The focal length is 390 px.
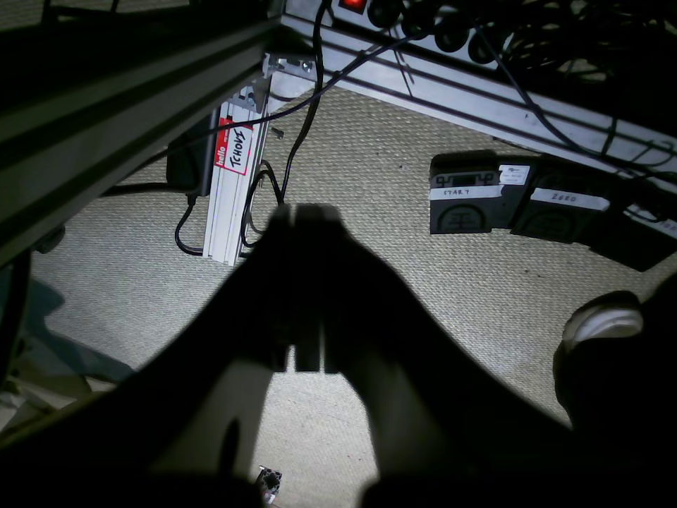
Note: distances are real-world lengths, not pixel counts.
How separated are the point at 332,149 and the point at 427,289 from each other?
0.308 m

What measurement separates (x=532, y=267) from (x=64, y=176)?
26.10 inches

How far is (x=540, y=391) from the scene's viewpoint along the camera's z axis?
2.707ft

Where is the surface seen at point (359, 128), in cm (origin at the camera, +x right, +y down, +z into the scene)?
(2.9, -18.3, 56.6)

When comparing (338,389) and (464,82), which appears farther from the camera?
(338,389)

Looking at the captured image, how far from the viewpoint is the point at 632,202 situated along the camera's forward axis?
534 mm

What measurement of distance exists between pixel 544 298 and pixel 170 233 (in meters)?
0.691

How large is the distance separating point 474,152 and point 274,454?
1.029m

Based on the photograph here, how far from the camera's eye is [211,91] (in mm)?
306

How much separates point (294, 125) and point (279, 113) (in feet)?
0.230

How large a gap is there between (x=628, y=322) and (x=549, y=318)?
11.3cm

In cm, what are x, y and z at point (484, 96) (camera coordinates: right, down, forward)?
(17.5, -19.1, 47.8)

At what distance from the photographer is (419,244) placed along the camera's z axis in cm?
66.1

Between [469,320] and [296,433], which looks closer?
[469,320]

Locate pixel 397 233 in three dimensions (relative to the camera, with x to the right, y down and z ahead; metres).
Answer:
(0.097, -0.035, 0.654)

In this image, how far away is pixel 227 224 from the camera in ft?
2.066

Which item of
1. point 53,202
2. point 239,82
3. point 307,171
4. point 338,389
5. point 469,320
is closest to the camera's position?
point 53,202

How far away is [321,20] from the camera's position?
445mm

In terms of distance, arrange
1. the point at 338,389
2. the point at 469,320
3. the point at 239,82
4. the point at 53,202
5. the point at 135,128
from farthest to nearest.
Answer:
the point at 338,389 → the point at 469,320 → the point at 239,82 → the point at 135,128 → the point at 53,202

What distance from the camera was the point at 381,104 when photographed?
1.786ft

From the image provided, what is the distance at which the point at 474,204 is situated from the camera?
58.1cm

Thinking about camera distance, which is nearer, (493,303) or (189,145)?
(189,145)

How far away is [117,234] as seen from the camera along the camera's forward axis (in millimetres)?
747
